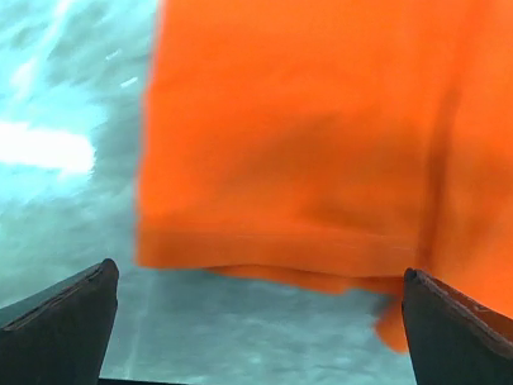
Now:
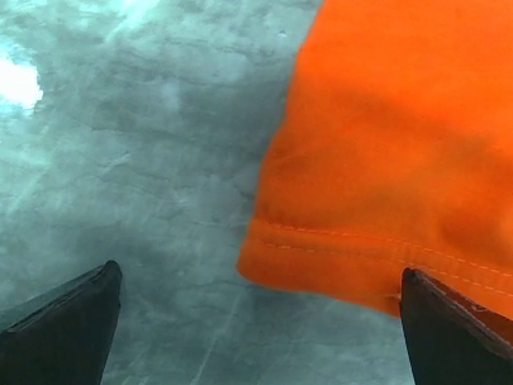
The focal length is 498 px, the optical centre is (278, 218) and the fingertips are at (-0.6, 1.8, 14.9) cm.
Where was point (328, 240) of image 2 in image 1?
[204, 229]
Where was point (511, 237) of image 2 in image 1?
[346, 204]
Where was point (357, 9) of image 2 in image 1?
[180, 56]
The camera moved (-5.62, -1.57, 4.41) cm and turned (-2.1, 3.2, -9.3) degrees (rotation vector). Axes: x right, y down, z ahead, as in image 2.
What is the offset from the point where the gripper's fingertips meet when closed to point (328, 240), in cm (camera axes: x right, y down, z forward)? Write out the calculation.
Same point in image 1: (204, 229)
Lens distortion: small
With the camera's turn undone = (204, 229) rotated by (2.1, -3.2, 9.3) degrees = (176, 196)
Disparity in x = 176 - 328 = -152 px
Pixels from centre = 176 - 278 = -102 px
Depth = (focal length · move right - pixels from centre · move ahead) / disparity = (498 · (-5.62) - (-102) · 4.41) / (-152) = (-2798.76 - (-449.82)) / (-152) = -2348.94 / (-152) = 15.5 cm
Right of the camera = (x - centre x) · depth / focal length = (328 - 278) · 15.5 / 498 = 1.6 cm
Down from the camera = (y - centre y) · depth / focal length = (240 - 218) · 15.5 / 498 = 0.7 cm
Offset = (right, down, depth) - fingertips = (1.6, 0.7, 15.5) - (-0.6, 1.8, 14.9) = (2.2, -1.1, 0.6) cm
Is that point where the fingertips would close? maybe
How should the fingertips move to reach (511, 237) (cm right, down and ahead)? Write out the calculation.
Same point in image 1: (346, 204)
Lens distortion: small
With the camera's turn undone = (346, 204) rotated by (2.1, -3.2, 9.3) degrees = (321, 195)
Disparity in x = 321 - 511 = -190 px
Pixels from centre = 321 - 278 = 43 px
Depth = (focal length · move right - pixels from centre · move ahead) / disparity = (498 · (-5.62) - 43 · 4.41) / (-190) = (-2798.76 - 189.63) / (-190) = -2988.39 / (-190) = 15.7 cm
Right of the camera = (x - centre x) · depth / focal length = (511 - 278) · 15.7 / 498 = 7.3 cm
Down from the camera = (y - centre y) · depth / focal length = (237 - 218) · 15.7 / 498 = 0.6 cm
Offset = (right, down, depth) - fingertips = (7.3, 0.6, 15.7) - (-0.6, 1.8, 14.9) = (7.9, -1.2, 0.8) cm
Is that point where the fingertips would close? no
